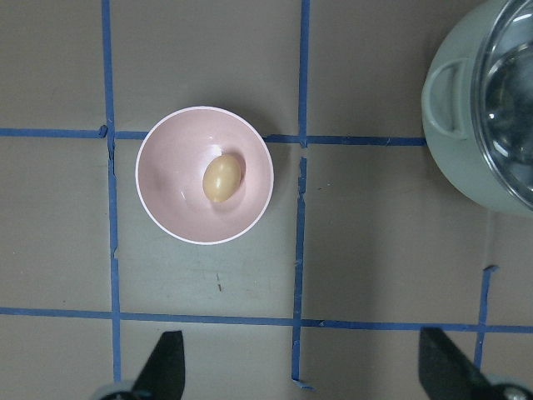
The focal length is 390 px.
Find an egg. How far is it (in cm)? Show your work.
Location: (221, 182)
Edges: (221, 155), (221, 201)
Apparent span = 201 - 155 = 46 px
Physical span ≈ 5.3 cm
Distance = focal length · physical span / apparent span = 390 · 5.3 / 46 = 44.9 cm
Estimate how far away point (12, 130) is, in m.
0.483
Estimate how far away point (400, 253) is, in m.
0.493
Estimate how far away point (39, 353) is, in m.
0.525
